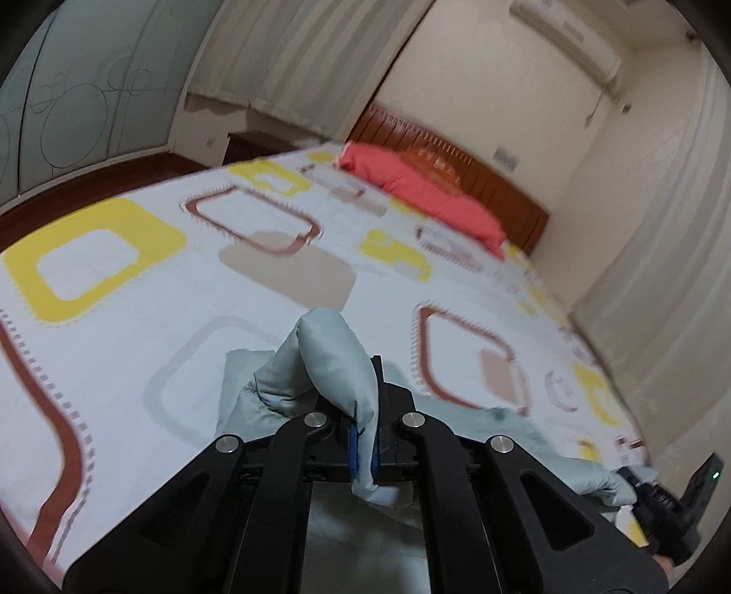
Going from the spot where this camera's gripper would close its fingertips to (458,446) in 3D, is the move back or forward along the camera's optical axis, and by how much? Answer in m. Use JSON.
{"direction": "back", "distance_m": 0.068}

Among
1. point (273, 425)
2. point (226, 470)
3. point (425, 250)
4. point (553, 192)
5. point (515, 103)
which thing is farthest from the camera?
point (553, 192)

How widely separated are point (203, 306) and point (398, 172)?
1.111 m

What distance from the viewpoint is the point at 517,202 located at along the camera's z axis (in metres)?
1.556

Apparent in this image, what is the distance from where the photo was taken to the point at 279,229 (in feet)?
1.612

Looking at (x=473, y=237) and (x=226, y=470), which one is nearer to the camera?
(x=226, y=470)

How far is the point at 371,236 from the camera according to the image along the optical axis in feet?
2.195

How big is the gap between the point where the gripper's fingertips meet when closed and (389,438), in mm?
61

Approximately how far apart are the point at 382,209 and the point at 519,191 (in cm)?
116.2

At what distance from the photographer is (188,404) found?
0.613ft

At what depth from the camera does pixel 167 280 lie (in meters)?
0.270

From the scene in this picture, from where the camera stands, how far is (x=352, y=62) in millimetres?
1249

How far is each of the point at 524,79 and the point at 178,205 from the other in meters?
1.977

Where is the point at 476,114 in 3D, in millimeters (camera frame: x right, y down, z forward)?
(673, -1121, 1378)

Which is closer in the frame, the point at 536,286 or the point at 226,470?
the point at 226,470

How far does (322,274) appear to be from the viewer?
44.2 cm

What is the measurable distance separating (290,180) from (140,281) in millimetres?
588

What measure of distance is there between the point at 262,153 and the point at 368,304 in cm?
130.4

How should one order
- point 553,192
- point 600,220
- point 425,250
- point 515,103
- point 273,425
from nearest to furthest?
point 273,425, point 425,250, point 600,220, point 515,103, point 553,192

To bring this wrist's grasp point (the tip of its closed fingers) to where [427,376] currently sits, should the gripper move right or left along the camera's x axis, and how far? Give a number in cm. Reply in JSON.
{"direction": "right", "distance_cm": 8.4}

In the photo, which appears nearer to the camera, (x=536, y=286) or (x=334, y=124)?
(x=536, y=286)

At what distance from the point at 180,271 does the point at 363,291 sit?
0.283 m

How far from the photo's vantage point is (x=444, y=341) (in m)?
0.461

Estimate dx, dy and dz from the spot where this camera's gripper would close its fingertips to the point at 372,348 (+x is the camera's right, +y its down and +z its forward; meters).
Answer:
(0.007, 0.033, 0.231)

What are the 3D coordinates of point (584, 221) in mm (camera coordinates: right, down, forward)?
(1231, -421, 1205)

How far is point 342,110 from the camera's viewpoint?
1.383 meters

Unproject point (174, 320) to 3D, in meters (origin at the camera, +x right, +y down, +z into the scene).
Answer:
(-0.195, 0.024, 0.239)
